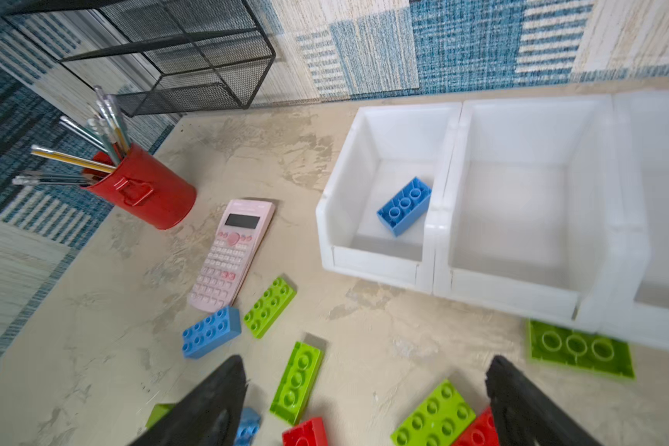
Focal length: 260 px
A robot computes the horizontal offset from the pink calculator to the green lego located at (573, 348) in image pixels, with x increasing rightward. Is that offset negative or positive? positive
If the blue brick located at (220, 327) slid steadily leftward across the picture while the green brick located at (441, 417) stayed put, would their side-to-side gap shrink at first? no
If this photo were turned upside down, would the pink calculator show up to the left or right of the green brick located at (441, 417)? right
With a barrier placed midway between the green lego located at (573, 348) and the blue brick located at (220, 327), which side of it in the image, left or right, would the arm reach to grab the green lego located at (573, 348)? right
